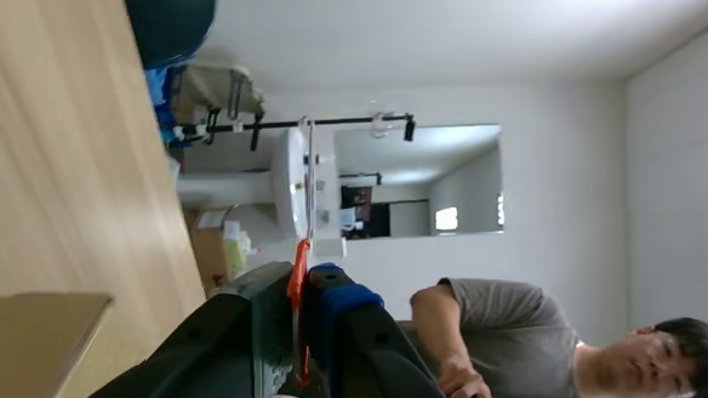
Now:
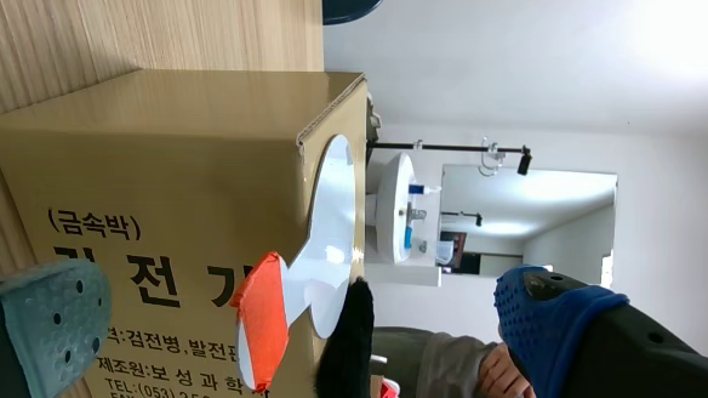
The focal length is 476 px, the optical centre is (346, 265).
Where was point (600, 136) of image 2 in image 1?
[480, 87]
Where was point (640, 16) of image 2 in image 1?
out of view
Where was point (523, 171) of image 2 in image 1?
[408, 137]
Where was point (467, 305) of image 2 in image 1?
[377, 269]
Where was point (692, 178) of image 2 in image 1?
[565, 120]
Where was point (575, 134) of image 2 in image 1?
[457, 86]
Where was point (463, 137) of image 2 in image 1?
[351, 101]
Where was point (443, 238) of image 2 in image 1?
[344, 205]
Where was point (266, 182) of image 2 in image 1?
out of view
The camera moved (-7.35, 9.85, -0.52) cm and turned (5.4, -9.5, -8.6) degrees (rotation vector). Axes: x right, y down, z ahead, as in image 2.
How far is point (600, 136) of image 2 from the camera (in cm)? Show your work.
In image 1: (480, 87)
Lens distortion: small
Corrected for the turn = (480, 87) rotated by (-5.4, 9.5, 8.6) degrees = (588, 155)
Parallax in y = 155 - 136 = 19 px
Pixels from centre = 155 - 265 = -110 px
Depth = (focal length * move down - pixels from centre * move ahead) / parallax = (476 * 9.85 - (-110) * (-0.52)) / 19 = (4688.6 - 57.2) / 19 = 4631.4 / 19 = 243.8 cm
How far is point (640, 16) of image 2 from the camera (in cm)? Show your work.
In image 1: out of view, so can't triangulate
Depth: about 153.6 cm
